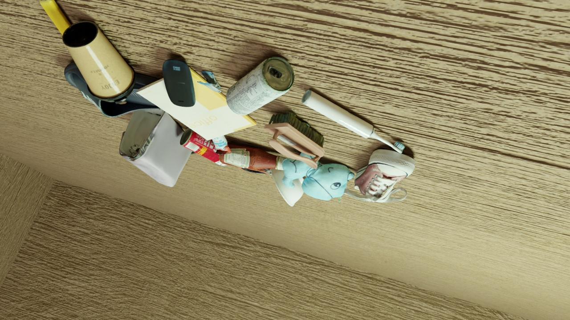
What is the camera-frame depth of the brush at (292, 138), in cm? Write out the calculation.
Opposite edges: (270, 120), (322, 156)
Actual size parallel to the image plane ≈ 12.8 cm
Apparent size = sqrt((322 - 270)^2 + (156 - 120)^2) = 63 px
Focal length ≈ 410 px
Distance from the camera = focal length * actual size / apparent size = 410 * 12.8 / 63 = 83.3 cm
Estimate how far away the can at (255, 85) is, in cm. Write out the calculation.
Opposite edges: (228, 105), (291, 66)
Actual size parallel to the image plane ≈ 12.2 cm
Apparent size = sqrt((291 - 228)^2 + (105 - 66)^2) = 74 px
Distance from the camera = focal length * actual size / apparent size = 410 * 12.2 / 74 = 67.6 cm
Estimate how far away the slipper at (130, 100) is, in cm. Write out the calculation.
Opposite edges: (65, 66), (155, 81)
Actual size parallel to the image plane ≈ 19.2 cm
Apparent size = sqrt((155 - 65)^2 + (81 - 66)^2) = 91 px
Distance from the camera = focal length * actual size / apparent size = 410 * 19.2 / 91 = 86.5 cm
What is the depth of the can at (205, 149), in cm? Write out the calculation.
Opposite edges: (180, 139), (225, 164)
Actual size parallel to the image plane ≈ 13.6 cm
Apparent size = sqrt((225 - 180)^2 + (164 - 139)^2) = 51 px
Distance from the camera = focal length * actual size / apparent size = 410 * 13.6 / 51 = 109.3 cm
